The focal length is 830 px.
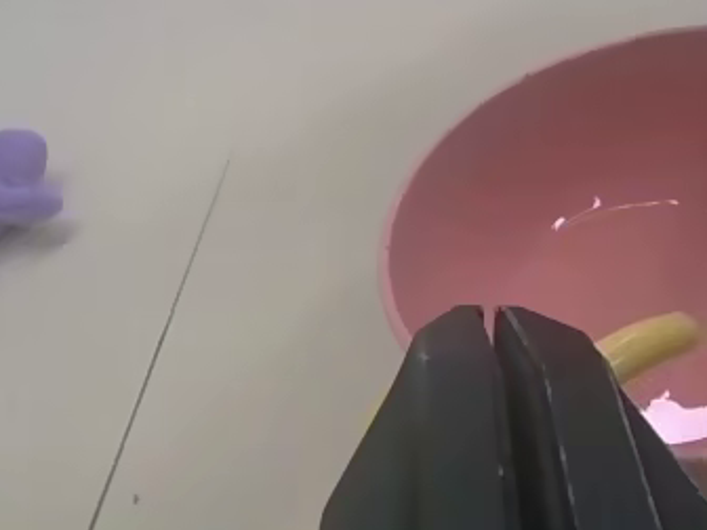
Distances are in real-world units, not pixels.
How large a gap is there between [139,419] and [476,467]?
0.382 metres

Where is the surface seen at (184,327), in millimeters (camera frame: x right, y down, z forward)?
(-90, 33, 455)

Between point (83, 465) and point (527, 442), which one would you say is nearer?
point (527, 442)

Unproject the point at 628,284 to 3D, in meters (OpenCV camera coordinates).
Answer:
(0.073, 0.005, 0.215)

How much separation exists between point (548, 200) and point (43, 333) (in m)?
0.340

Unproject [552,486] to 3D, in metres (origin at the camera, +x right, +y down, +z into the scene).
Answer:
(0.016, 0.017, 0.064)

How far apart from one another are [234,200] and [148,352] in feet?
0.368

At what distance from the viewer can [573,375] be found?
74 mm

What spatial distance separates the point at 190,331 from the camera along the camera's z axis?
1.484ft

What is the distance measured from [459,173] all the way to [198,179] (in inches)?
13.09

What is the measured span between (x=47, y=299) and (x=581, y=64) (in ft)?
1.196

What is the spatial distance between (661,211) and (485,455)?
0.577 ft

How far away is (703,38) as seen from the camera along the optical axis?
218 mm

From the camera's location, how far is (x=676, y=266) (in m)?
0.211

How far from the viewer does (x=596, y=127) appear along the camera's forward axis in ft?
0.746

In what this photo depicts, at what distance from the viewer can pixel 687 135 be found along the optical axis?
0.218 metres

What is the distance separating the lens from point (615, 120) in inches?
8.88

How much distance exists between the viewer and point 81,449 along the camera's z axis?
420mm

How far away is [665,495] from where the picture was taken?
0.063m
